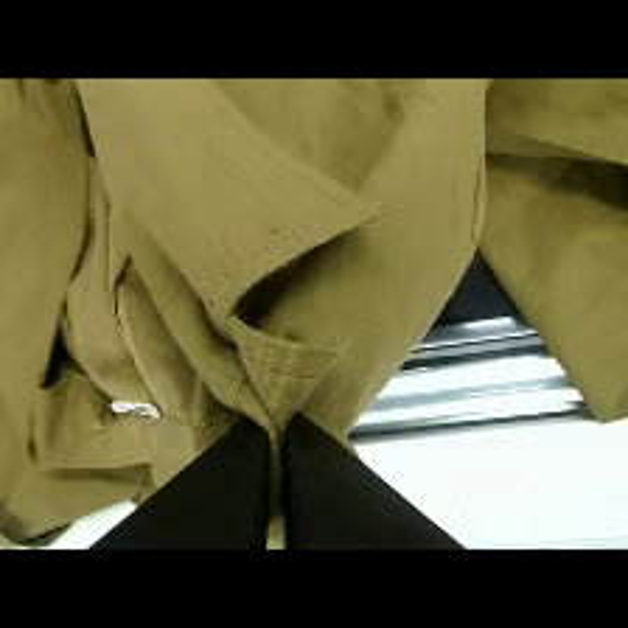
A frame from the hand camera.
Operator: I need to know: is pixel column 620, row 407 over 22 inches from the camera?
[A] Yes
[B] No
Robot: [B] No
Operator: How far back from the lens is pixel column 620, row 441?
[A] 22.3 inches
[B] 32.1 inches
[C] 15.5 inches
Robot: [C] 15.5 inches
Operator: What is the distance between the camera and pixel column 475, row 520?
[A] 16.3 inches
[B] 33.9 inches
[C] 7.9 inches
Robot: [A] 16.3 inches
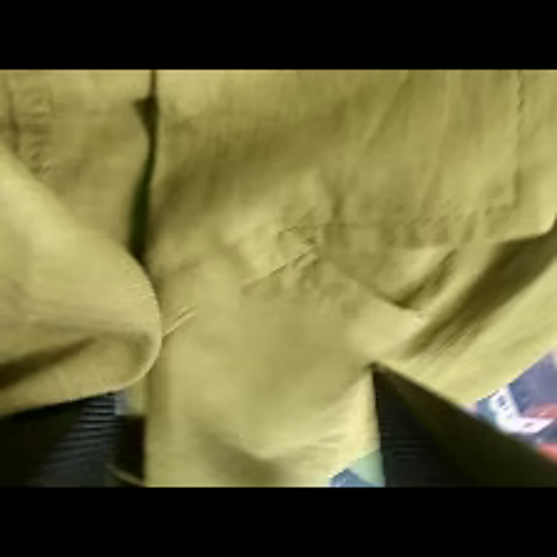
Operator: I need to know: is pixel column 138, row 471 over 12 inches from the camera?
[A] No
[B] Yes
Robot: [A] No
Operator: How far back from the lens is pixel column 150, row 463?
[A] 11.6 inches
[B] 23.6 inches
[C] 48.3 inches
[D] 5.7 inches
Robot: [D] 5.7 inches
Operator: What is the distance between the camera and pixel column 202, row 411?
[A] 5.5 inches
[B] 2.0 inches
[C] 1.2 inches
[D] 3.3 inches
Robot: [A] 5.5 inches
